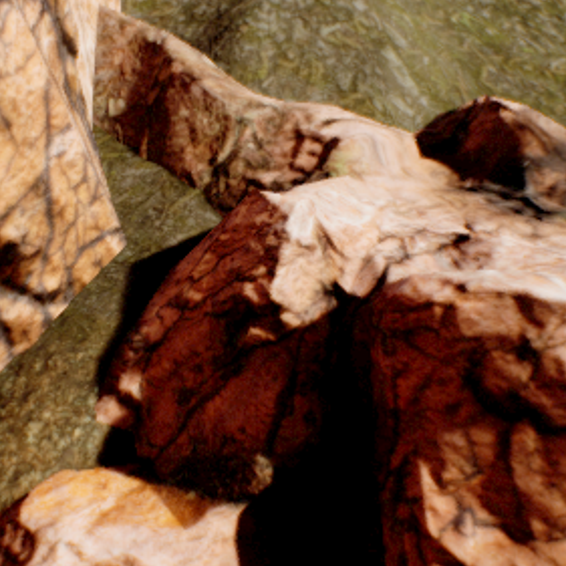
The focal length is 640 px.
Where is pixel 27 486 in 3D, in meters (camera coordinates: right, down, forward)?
(-5.66, 4.43, 13.94)

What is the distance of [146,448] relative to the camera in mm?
14803

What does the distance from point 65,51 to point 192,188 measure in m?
6.09

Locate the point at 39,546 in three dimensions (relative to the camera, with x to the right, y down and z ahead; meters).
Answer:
(-4.68, 4.98, 12.18)

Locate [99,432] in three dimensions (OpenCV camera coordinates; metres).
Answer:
(-4.37, 3.47, 15.05)

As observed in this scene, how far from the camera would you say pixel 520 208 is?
19.0 metres

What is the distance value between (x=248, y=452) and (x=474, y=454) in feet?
14.1

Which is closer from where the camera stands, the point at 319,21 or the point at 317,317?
the point at 317,317

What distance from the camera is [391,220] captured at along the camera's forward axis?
57.7ft

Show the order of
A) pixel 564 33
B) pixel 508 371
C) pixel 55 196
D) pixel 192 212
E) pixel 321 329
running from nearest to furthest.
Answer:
pixel 508 371, pixel 321 329, pixel 55 196, pixel 192 212, pixel 564 33

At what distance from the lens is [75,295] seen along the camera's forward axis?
17997 mm

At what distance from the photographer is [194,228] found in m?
19.7

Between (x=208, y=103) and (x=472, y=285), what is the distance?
12642mm

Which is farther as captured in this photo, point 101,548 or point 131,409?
point 131,409

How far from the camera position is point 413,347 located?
11850mm

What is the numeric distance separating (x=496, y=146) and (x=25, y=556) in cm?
1767

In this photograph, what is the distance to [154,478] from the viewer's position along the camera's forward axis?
14.2 meters

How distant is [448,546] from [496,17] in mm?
27178

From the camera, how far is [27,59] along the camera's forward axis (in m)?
13.6

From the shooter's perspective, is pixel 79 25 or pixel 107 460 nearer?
pixel 107 460

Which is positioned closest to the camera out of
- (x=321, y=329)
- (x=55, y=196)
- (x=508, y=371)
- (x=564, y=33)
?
(x=508, y=371)

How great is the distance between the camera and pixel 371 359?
13.2 meters

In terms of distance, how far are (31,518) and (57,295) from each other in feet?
20.7
